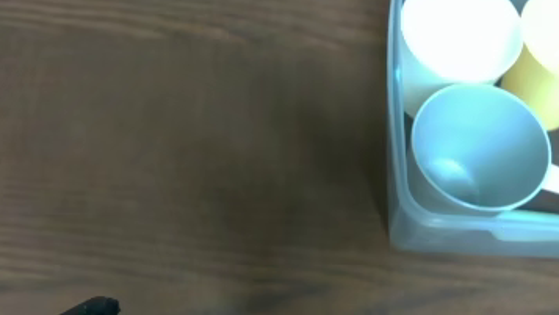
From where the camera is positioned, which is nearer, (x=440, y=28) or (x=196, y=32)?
(x=440, y=28)

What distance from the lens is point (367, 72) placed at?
0.38m

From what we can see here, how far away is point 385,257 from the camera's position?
12.70 inches

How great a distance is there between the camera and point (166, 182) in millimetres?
350

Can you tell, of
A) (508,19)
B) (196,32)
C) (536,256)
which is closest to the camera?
(508,19)

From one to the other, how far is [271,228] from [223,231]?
0.101 ft

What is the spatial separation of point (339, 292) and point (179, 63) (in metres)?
0.20

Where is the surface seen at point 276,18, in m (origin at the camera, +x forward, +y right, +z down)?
(0.403, -0.001, -0.110)

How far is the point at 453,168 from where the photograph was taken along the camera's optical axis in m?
0.34

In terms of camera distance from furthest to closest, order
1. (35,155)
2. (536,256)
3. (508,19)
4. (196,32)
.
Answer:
(196,32) → (35,155) → (536,256) → (508,19)

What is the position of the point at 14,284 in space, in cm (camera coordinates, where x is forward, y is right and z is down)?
(32.6, -15.4, 7.5)

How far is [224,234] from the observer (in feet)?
1.09

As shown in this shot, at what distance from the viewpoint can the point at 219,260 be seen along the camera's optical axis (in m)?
0.33

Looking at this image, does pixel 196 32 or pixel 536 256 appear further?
pixel 196 32

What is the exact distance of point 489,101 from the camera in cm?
28.1

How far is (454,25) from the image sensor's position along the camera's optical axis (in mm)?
315

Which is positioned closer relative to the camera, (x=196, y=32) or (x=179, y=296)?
(x=179, y=296)

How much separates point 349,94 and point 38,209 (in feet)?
0.72

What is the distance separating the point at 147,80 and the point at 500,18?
0.25m

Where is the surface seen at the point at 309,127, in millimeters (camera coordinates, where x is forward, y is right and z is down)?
(363, 22, -21)

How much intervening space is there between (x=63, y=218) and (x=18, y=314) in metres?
0.06

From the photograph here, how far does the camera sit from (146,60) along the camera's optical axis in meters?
0.39

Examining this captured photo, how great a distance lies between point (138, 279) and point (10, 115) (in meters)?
0.15
